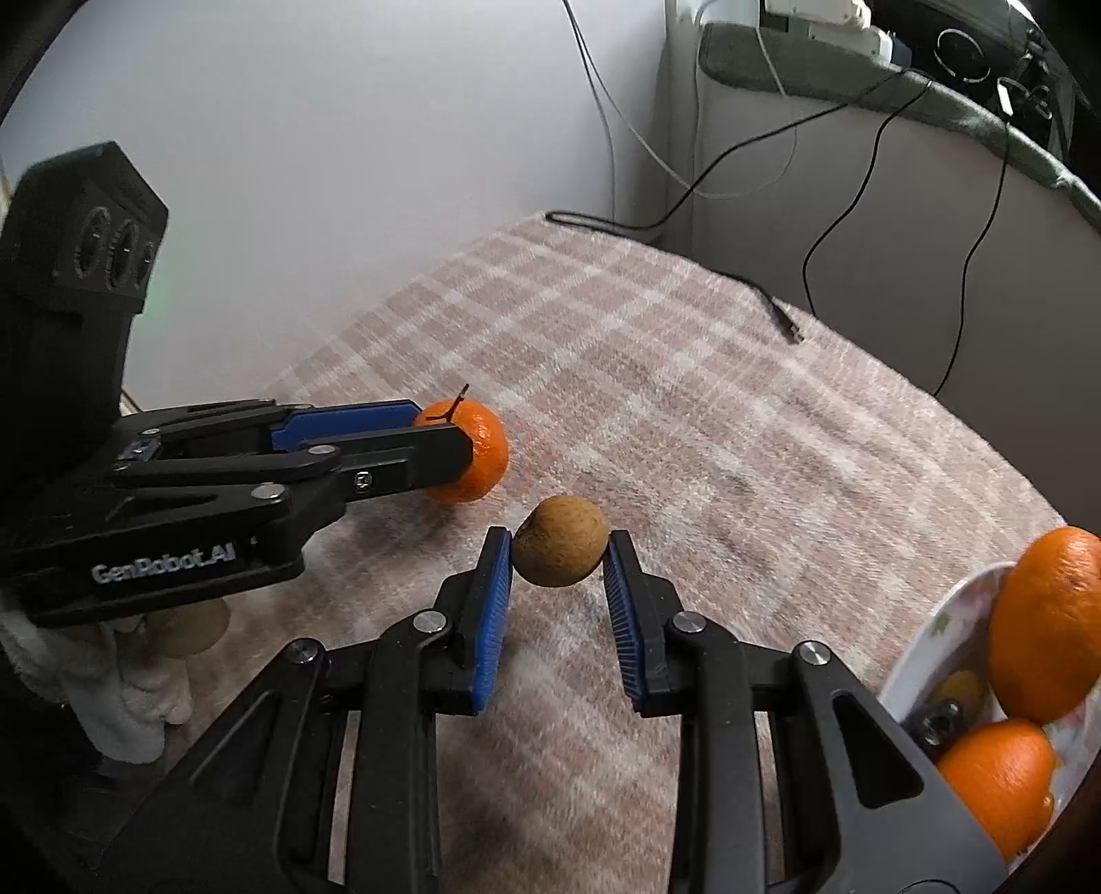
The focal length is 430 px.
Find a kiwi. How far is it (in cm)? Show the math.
Pixel: (559, 544)
Edges: (532, 582), (590, 502)
Span in the image = √((590 - 532)² + (582 - 502)²) = 99 px
Real span ≈ 2.7 cm
Distance = focal length · real span / span in the image = 430 · 2.7 / 99 = 11.7 cm
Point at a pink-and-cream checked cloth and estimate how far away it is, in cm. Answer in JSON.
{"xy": [804, 494], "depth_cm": 16.0}
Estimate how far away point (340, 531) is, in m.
0.167
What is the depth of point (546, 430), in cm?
19.3
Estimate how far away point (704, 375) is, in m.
0.206
